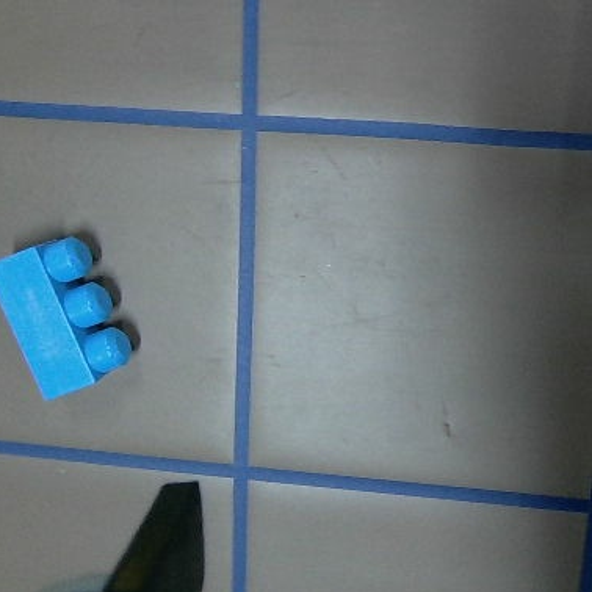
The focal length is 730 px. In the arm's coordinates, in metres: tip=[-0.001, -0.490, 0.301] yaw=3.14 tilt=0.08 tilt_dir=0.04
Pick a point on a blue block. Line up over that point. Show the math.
Blue block: pixel (52, 312)
Going straight down, the gripper lands at: (431, 261)
Offset right in the picture ~ -0.239 m
Offset up in the picture ~ -0.025 m
Picture right, in the arm's axes = (cos(yaw), sin(yaw)) = (cos(3.14), sin(3.14)) = (-1.000, 0.002)
Picture up, in the arm's axes = (-sin(yaw), cos(yaw)) = (-0.002, -1.000)
Move = offset right * picture right + offset up * picture up = -0.239 * (-1.000, 0.002) + (-0.025) * (-0.002, -1.000) = (0.239, 0.025) m
Target = tip + move = (-0.001, -0.490) + (0.239, 0.025) = (0.238, -0.465) m
Distance to move = sqrt(0.239**2 + 0.025**2) = 0.240 m
Lined up before the move (within 0.02 m)? 0.240 >= 0.02, so no
